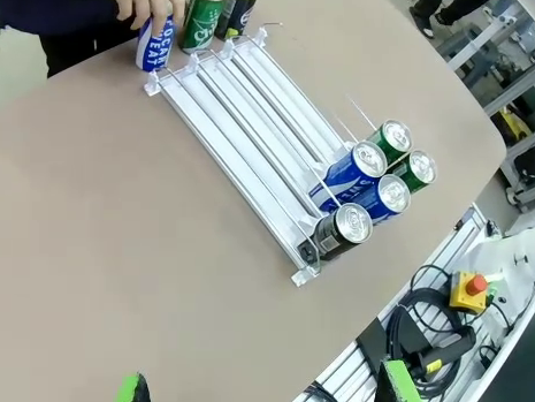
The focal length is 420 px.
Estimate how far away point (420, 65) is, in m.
0.81
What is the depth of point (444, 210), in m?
0.71
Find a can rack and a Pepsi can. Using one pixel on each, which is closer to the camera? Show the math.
Can rack: at (261, 129), depth ≈ 62.6 cm
Pepsi can: at (387, 198), depth ≈ 49.4 cm
Compare the depths: 49.4 < 62.6
Answer: Pepsi can
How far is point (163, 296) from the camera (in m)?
0.53
